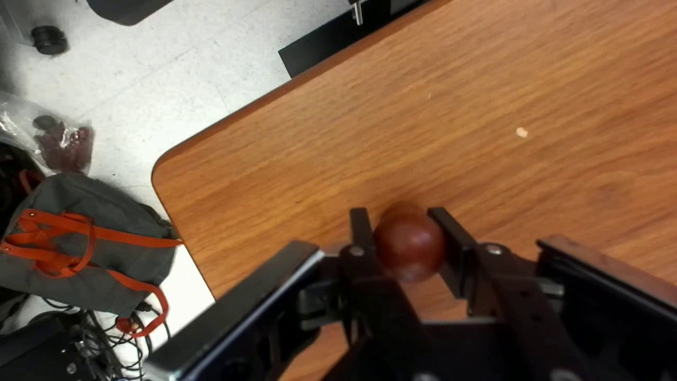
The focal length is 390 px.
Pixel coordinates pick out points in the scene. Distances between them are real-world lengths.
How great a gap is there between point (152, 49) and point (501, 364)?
1.10 m

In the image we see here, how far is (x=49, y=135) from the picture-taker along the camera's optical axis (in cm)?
102.5

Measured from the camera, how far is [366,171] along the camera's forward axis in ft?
0.66

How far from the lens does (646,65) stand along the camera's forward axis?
0.18m

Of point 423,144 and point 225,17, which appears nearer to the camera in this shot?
point 423,144

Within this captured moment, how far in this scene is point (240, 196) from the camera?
21.2cm

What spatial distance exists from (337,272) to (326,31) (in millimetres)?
880

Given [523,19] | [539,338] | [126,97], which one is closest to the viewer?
[539,338]

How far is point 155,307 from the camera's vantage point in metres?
1.05

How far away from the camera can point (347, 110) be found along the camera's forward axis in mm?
198

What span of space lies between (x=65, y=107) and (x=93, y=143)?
0.387 feet

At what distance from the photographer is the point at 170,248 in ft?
3.26

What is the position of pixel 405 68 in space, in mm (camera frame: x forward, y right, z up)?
(191, 33, 60)

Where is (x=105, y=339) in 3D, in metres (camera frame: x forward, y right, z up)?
(1.081, -0.648, -0.415)

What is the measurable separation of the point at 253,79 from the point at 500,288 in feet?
3.08

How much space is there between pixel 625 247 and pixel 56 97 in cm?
124.4

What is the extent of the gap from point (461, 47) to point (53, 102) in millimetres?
1177

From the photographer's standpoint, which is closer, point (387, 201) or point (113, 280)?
point (387, 201)

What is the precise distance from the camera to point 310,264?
0.383 ft

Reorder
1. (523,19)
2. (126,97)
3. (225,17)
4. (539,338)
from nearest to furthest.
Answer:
(539,338)
(523,19)
(225,17)
(126,97)

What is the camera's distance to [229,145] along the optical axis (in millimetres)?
208

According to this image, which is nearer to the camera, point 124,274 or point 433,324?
point 433,324

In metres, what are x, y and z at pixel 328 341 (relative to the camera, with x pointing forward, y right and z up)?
(0.117, -0.003, -0.045)
